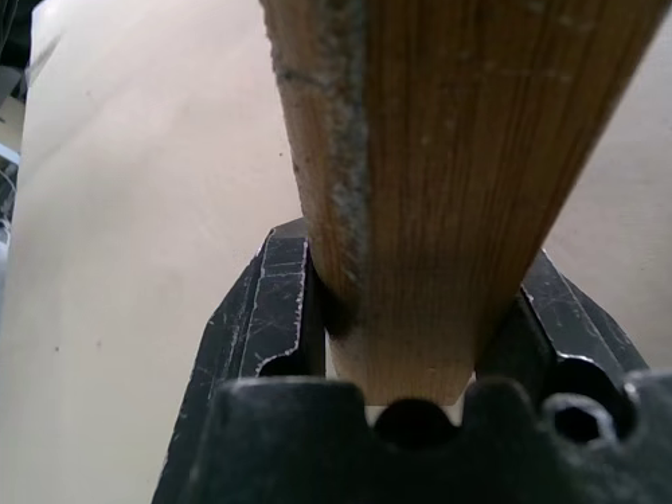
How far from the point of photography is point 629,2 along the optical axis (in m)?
0.045

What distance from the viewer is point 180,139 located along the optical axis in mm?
234

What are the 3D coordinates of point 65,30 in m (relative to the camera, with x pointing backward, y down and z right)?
(-0.426, -0.180, -0.220)

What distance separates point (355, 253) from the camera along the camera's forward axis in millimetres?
62

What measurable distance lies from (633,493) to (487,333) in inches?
1.23

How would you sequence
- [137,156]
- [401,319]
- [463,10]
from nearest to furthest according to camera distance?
[463,10], [401,319], [137,156]

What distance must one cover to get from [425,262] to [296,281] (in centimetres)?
1.9

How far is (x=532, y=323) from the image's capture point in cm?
6.8

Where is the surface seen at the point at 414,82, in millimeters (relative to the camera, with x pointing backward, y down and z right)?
(-52, -17, 8)

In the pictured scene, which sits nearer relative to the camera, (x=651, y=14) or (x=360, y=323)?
(x=651, y=14)

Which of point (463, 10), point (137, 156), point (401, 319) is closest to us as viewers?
point (463, 10)

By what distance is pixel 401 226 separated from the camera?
0.191 ft

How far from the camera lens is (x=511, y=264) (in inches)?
2.49

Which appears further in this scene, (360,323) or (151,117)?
(151,117)

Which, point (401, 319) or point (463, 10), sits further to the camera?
point (401, 319)

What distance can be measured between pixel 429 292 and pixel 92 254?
7.87 inches

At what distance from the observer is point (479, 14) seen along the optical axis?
0.151 feet

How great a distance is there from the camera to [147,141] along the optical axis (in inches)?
9.91

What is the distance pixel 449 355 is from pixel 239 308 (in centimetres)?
3.5

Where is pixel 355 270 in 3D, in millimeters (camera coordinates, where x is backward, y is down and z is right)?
(-65, 2, 2)

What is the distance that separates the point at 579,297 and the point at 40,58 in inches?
18.87

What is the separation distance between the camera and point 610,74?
2.02 inches
